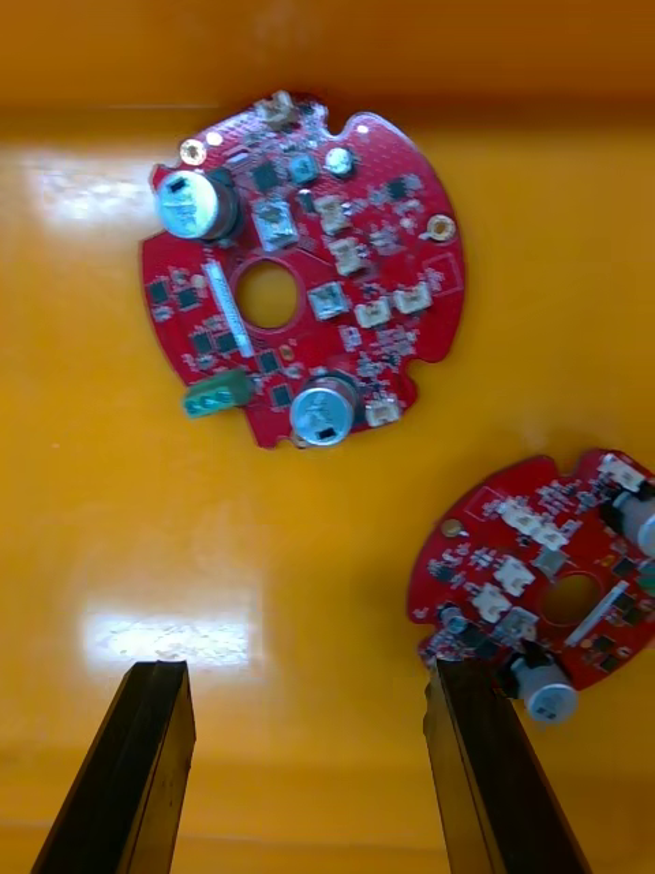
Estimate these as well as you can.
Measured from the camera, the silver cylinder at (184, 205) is 13 centimetres away.
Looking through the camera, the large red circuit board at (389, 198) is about 14 centimetres away.
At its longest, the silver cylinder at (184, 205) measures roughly 2 centimetres.
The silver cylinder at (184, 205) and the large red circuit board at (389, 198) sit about 5 centimetres from each other.
